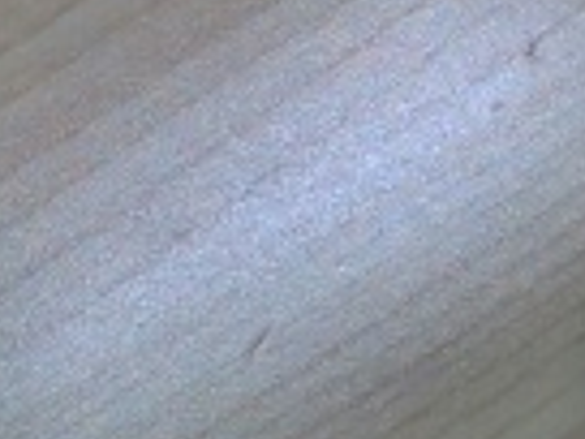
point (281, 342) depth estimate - 0.100 m
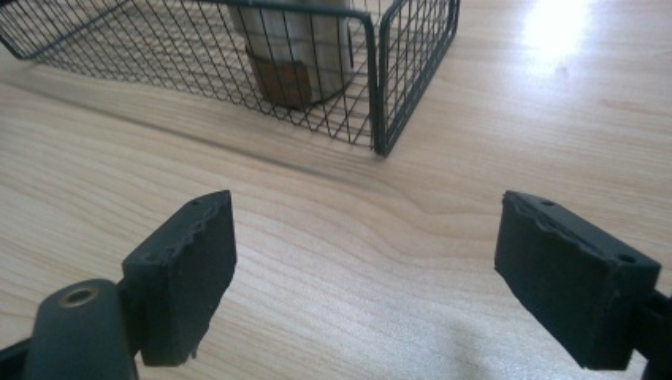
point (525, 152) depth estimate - 0.180 m
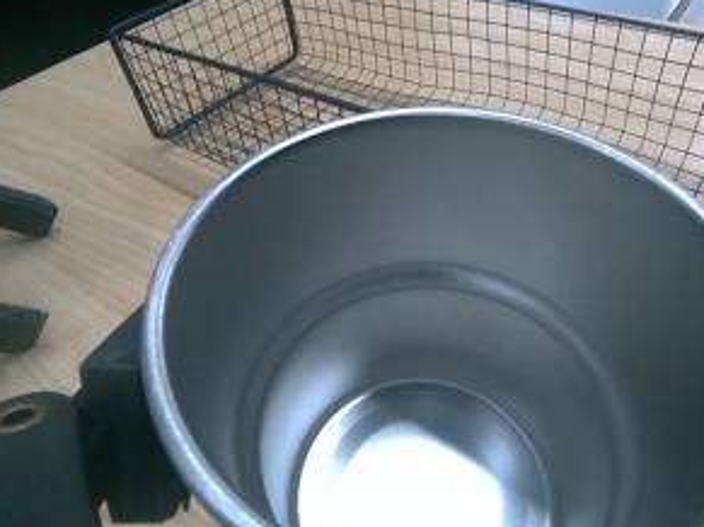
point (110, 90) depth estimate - 0.458 m
